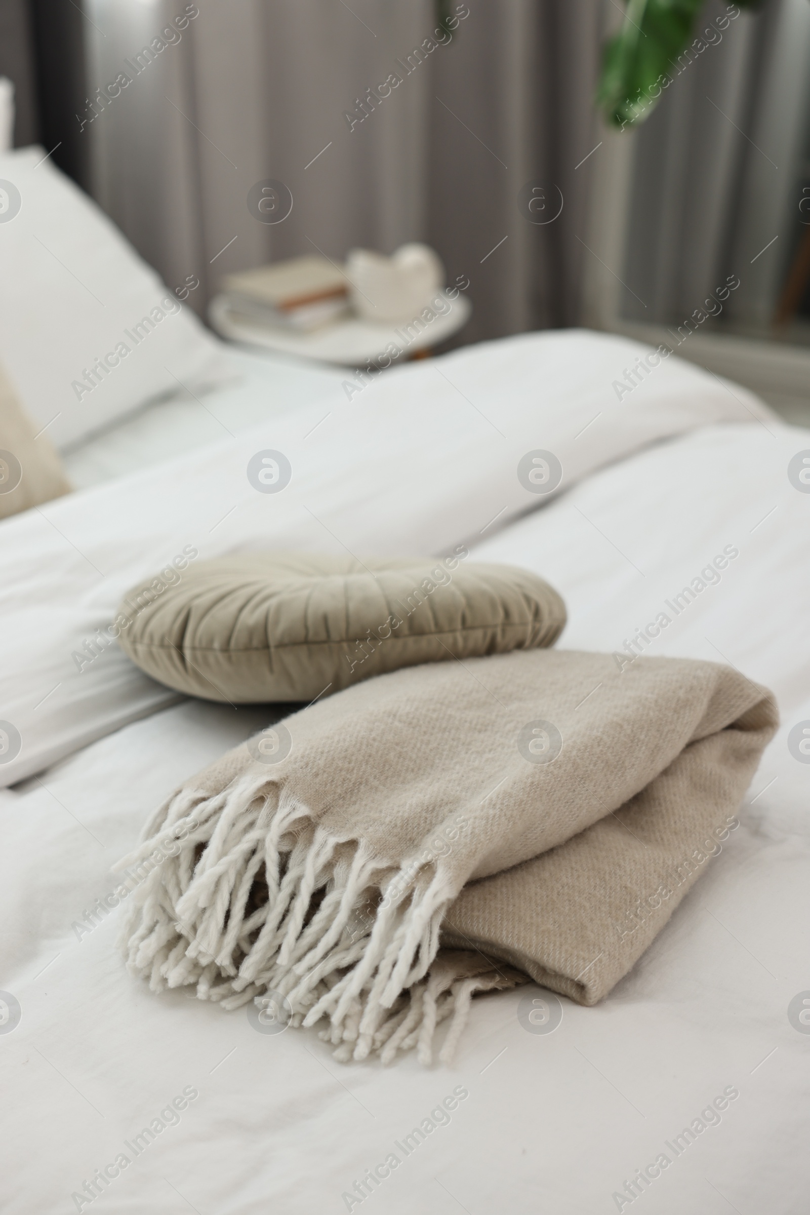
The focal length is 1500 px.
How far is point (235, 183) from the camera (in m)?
2.63
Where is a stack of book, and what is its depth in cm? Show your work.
Location: (289, 294)
Edges: (226, 294), (346, 294)
Size in pixels = 346 - 226 = 120 px
Actual size ≈ 19.8 cm
Distance = focal length · actual size / size in pixels = 1500 · 19.8 / 120 = 247.5 cm
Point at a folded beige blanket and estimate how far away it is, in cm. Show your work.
Location: (445, 839)
Edges: (129, 942), (775, 728)
Size in pixels = √((775 - 129)² + (942 - 728)²) = 681 px
Actual size ≈ 52.4 cm
Distance = focal length · actual size / size in pixels = 1500 · 52.4 / 681 = 115.4 cm
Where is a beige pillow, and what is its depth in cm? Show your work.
Location: (326, 622)
Edges: (118, 637), (562, 604)
Size in pixels = √((562 - 118)² + (637 - 604)²) = 445 px
Actual size ≈ 38.7 cm
Distance = focal length · actual size / size in pixels = 1500 · 38.7 / 445 = 130.4 cm
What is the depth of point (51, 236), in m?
1.89
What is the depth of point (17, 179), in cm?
189.5
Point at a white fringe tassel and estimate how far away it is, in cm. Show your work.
Location: (297, 924)
Edges: (134, 851), (513, 985)
Size in pixels = √((513 - 134)² + (985 - 851)²) = 402 px
Actual size ≈ 30.3 cm
Distance = focal length · actual size / size in pixels = 1500 · 30.3 / 402 = 113.1 cm
